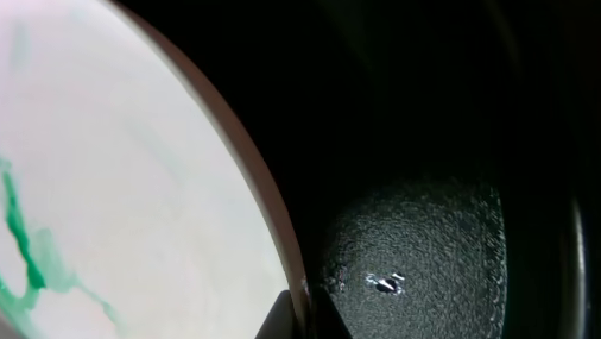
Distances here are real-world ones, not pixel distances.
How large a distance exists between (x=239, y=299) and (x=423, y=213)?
0.061 m

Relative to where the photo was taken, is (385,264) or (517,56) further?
(385,264)

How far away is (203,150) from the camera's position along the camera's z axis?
0.353 feet

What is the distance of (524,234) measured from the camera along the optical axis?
9.9cm

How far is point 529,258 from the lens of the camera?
0.101 meters

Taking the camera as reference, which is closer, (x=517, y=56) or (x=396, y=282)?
(x=517, y=56)

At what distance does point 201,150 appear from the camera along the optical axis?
0.355 feet

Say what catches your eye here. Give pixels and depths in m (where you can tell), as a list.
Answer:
- plate (99, 205)
- wet tray floor (419, 277): 0.113 m

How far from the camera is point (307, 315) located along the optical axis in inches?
3.18

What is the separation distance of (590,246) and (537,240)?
0.012 m

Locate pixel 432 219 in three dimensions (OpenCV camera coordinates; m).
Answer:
(0.036, 0.014, 0.106)

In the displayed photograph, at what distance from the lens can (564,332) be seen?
0.338ft

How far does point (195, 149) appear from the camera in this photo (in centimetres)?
10.9

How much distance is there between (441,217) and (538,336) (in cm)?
4.4

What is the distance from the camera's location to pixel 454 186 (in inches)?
3.99

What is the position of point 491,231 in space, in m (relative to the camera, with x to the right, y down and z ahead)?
(0.050, 0.016, 0.102)

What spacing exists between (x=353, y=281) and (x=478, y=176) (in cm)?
4.9
